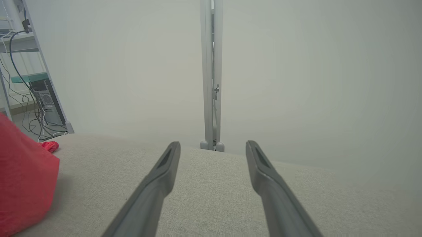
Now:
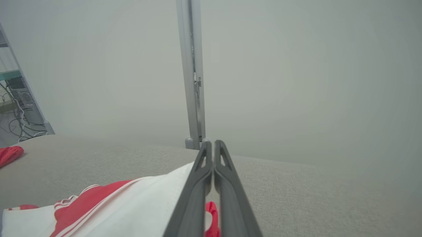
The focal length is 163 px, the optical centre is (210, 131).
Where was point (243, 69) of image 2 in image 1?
[259, 77]
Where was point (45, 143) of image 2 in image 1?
[76, 140]
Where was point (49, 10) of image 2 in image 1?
[81, 19]
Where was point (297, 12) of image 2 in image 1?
[312, 27]
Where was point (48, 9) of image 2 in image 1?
[79, 18]
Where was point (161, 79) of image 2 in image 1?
[181, 85]
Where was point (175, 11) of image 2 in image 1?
[199, 24]
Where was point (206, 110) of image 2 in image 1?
[222, 115]
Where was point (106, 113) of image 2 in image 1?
[126, 115]
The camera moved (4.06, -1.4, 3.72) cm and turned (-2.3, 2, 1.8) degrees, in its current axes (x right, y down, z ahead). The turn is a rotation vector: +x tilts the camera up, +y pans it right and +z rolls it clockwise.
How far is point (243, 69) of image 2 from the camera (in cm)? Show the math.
Match in image 1: (259, 77)
Lens distortion: small
With the camera's turn undone = (259, 77) rotated by (2.3, -2, -1.8) degrees = (252, 69)
Disparity in x = 252 - 243 = 9 px, too small to triangulate
Depth by eye ~ 54.6 cm
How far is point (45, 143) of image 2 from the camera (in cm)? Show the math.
Match in image 1: (76, 140)
Lens distortion: too large to triangulate
Depth by eye ~ 47.7 cm
